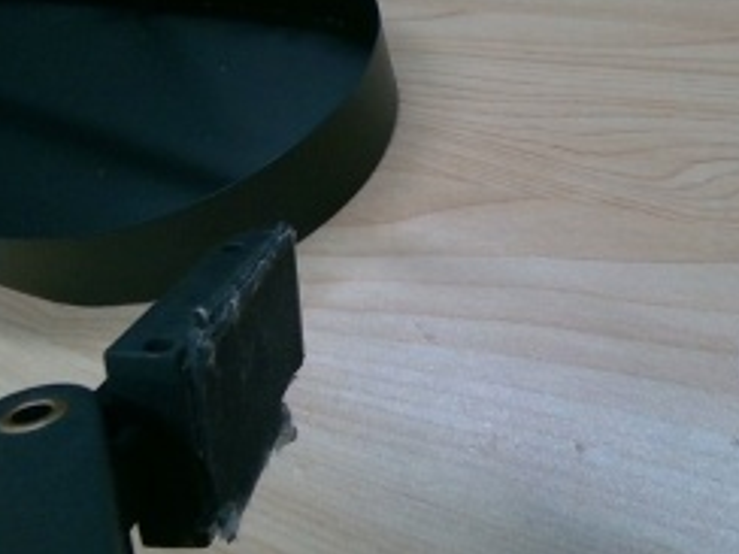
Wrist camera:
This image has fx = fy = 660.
### Determine whether the spot at pixel x=149, y=237 is positioned at a distance of less than 30 cm from the camera. True or false?
true

### how far apart the spot at pixel x=149, y=237 and the spot at pixel x=180, y=98
9.8 cm

### The spot at pixel x=579, y=325 — depth?
15.8 cm

### Quick one: depth of the spot at pixel x=401, y=28?
26.0 cm

